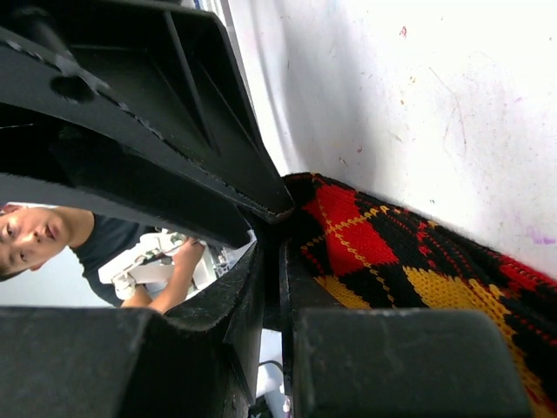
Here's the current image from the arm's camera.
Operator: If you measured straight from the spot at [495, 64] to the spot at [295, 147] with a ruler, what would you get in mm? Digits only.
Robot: 119
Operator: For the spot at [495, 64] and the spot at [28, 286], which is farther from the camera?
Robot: spot at [28, 286]
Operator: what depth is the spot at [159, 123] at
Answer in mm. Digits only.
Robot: 106
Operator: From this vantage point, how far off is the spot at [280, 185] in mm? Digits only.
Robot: 131
